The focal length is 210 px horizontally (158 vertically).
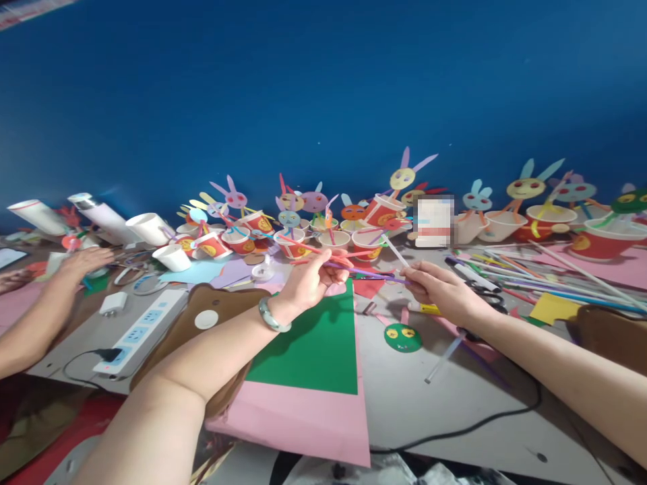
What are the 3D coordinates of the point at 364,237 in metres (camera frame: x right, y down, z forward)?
(0.089, -0.014, 0.487)

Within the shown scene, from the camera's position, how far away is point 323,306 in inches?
15.99

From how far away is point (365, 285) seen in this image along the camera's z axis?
1.445 feet

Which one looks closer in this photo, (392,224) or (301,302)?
(301,302)

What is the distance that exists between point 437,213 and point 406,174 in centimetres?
13.9

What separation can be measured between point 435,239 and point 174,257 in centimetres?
62.4

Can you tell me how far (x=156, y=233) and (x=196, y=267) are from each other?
0.502ft

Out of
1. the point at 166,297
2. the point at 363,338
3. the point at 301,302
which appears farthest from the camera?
the point at 166,297

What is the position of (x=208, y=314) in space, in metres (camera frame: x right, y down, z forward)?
(-0.194, 0.162, 0.345)

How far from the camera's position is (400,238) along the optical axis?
56.4 centimetres

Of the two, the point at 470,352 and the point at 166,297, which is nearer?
the point at 470,352

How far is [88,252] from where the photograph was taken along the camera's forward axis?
1.661 feet

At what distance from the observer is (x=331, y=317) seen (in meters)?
0.386

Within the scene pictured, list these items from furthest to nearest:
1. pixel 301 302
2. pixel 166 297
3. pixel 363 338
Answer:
pixel 166 297
pixel 363 338
pixel 301 302

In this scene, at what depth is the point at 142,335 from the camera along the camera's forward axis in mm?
356

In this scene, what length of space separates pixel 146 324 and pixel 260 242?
13.36 inches

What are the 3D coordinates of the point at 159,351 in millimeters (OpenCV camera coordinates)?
(-268, 237, 327)

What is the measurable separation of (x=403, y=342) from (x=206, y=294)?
35.3 cm

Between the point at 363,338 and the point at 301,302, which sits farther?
the point at 363,338

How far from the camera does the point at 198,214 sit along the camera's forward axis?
0.512 m

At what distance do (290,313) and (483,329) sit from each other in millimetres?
230

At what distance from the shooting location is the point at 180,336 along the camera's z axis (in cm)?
33.8

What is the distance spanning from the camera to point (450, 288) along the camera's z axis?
0.278m
